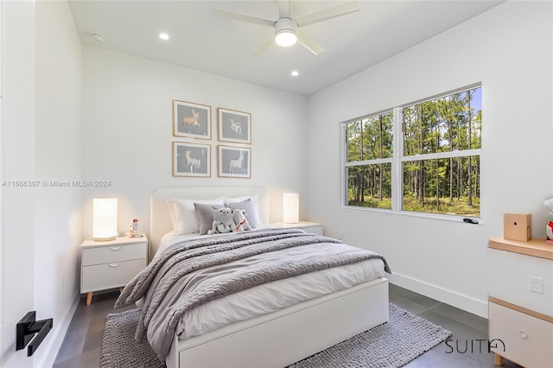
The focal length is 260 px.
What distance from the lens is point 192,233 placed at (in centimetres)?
303

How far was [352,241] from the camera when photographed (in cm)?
373

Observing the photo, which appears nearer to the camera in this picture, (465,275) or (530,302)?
(530,302)

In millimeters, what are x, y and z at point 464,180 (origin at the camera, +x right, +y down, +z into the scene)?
(1922, -31, 2643)

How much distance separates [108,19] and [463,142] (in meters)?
3.73

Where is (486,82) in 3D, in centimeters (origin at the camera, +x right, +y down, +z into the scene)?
(194, -94, 239)

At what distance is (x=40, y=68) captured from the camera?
62.7 inches

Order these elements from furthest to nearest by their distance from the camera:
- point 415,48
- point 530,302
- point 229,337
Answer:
point 415,48, point 530,302, point 229,337

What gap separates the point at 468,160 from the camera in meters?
2.60

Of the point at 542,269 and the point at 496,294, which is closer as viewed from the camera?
the point at 542,269

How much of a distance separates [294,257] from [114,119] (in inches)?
106

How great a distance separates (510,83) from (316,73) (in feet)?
7.11

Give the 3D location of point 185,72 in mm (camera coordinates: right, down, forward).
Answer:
(-1233, -1514, 3496)

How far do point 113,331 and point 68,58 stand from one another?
2.38m

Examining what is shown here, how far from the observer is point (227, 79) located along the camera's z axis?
3.82m

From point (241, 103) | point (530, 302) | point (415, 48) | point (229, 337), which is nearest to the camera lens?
point (229, 337)

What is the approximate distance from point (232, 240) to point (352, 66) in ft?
8.99

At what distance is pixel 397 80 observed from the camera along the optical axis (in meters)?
3.13

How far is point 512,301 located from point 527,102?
1588mm

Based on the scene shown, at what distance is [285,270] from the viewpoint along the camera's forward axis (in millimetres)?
1744

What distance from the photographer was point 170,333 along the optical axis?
1389mm

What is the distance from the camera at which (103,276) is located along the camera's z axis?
8.52ft

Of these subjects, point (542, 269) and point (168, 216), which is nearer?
point (542, 269)
